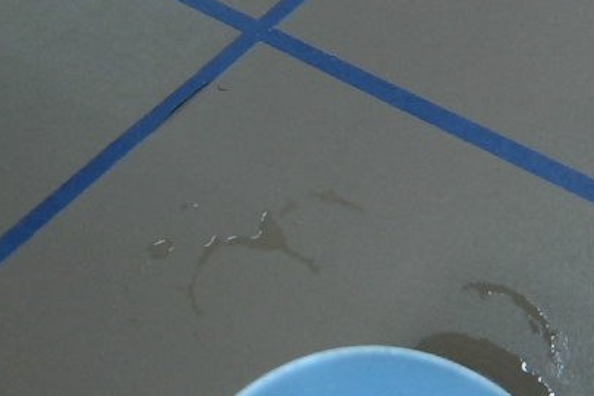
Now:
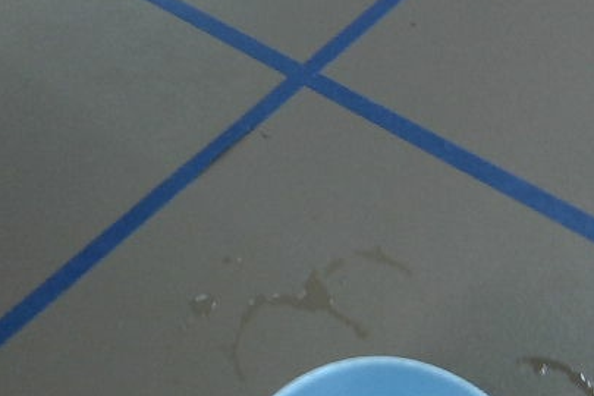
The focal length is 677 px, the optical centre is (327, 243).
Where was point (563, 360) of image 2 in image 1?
[508, 284]
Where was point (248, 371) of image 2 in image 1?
[206, 307]
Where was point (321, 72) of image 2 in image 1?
[276, 27]
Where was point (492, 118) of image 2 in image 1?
[441, 64]
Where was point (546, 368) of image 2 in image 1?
[491, 293]
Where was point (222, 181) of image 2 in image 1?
[179, 132]
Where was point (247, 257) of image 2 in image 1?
[204, 202]
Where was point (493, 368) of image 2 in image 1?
[441, 295]
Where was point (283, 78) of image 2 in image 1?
[239, 34]
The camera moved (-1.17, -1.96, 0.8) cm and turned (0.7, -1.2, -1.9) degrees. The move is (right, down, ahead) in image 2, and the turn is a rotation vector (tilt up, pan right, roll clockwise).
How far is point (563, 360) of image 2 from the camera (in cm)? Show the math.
Match in image 1: (508, 284)
Lens distortion: small
Corrected for the turn = (508, 284) rotated by (-0.7, 1.2, 1.9) degrees = (522, 299)
Parallax in y = 299 - 360 = -61 px
Pixels from centre = 299 - 243 = 56 px
Depth = (focal length * move down - pixels from centre * move ahead) / parallax = (677 * (-1.96) - 56 * 0.8) / (-61) = (-1326.92 - 44.8) / (-61) = -1371.72 / (-61) = 22.5 cm
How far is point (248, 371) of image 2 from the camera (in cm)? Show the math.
Match in image 1: (206, 307)
Lens distortion: small
Corrected for the turn = (206, 307) rotated by (-0.7, 1.2, 1.9) degrees = (218, 311)
Parallax in y = 311 - 371 = -60 px
Pixels from centre = 311 - 243 = 68 px
Depth = (focal length * move down - pixels from centre * move ahead) / parallax = (677 * (-1.96) - 68 * 0.8) / (-60) = (-1326.92 - 54.4) / (-60) = -1381.32 / (-60) = 23.0 cm
